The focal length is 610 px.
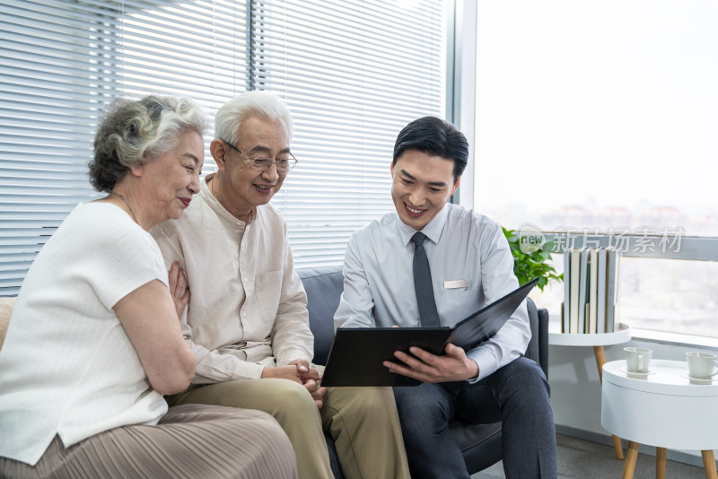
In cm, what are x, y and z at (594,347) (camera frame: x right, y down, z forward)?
(112, 52, 290)

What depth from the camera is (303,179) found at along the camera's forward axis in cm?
283

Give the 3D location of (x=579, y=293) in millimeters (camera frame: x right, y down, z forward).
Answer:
(982, 242, 2709)

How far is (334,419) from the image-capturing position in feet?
5.57

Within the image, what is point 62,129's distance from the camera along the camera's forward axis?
1989 mm

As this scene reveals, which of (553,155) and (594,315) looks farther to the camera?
(553,155)

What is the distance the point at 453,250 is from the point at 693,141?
5.17 feet

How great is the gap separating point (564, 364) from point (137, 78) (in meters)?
2.40

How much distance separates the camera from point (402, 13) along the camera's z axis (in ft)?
11.1

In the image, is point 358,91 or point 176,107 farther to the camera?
point 358,91

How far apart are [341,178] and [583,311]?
51.3 inches

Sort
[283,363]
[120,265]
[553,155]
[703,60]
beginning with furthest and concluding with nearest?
1. [553,155]
2. [703,60]
3. [283,363]
4. [120,265]

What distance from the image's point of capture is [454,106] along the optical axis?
12.1 ft

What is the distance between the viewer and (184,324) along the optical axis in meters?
1.67

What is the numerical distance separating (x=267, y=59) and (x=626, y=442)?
2478 millimetres

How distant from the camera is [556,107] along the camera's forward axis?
330 centimetres

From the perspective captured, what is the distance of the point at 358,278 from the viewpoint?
206 centimetres

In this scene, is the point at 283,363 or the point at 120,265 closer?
the point at 120,265

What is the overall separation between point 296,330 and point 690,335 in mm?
2102

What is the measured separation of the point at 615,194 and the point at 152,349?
2615 mm

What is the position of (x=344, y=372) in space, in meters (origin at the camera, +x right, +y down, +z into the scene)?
(-0.04, 0.33, 1.53)

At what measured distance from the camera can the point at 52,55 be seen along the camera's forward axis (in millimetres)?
1951

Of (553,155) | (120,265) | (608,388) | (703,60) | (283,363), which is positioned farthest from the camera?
(553,155)
